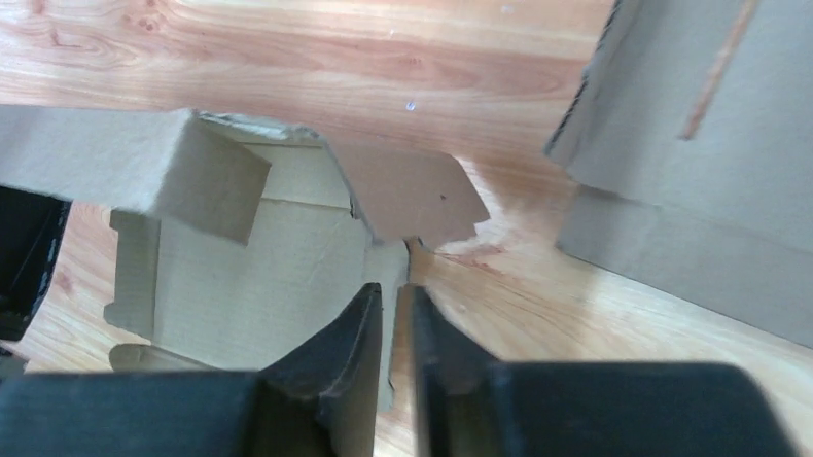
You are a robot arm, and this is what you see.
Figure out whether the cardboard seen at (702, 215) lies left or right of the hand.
Right.

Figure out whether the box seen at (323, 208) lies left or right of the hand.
Left.

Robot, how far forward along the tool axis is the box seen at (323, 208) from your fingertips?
Approximately 1.8 inches.

